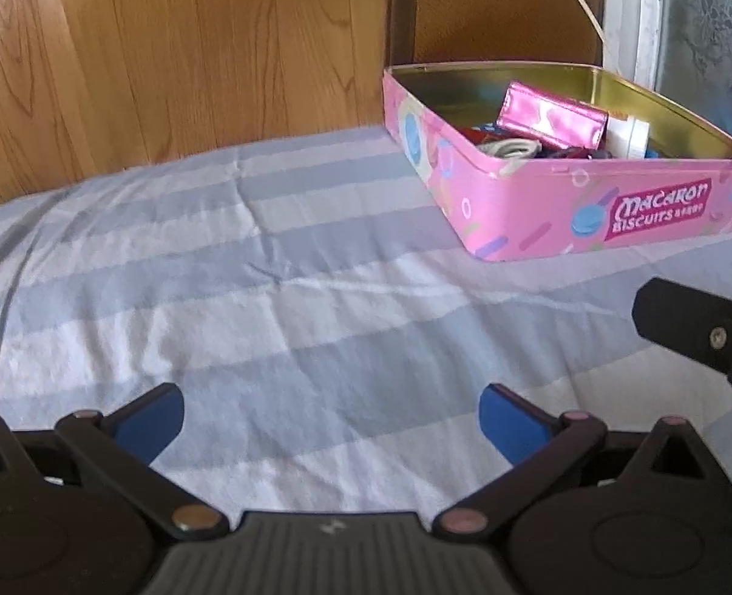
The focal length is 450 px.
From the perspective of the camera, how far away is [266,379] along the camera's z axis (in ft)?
0.709

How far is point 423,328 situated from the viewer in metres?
0.240

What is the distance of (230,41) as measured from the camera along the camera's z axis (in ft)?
1.406

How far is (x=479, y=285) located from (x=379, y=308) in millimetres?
62

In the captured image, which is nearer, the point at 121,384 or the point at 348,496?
the point at 348,496

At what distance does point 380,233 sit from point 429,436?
16.4cm

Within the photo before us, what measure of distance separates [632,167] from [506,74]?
312 mm

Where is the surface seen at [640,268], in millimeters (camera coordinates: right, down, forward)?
(189, -19, 272)

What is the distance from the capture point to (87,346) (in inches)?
9.19

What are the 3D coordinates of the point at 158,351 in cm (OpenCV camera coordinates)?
(-11.4, 3.0, 23.2)

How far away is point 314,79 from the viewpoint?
49.3 centimetres

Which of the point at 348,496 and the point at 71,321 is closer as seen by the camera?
the point at 348,496

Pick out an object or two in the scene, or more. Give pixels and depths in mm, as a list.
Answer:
- striped cloth (231, 304): 261 mm

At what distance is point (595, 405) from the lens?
0.195m

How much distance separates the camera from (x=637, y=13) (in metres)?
0.512

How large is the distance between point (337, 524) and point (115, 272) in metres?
0.296

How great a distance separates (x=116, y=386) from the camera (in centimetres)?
21.1

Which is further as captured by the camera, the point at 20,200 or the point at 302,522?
the point at 20,200
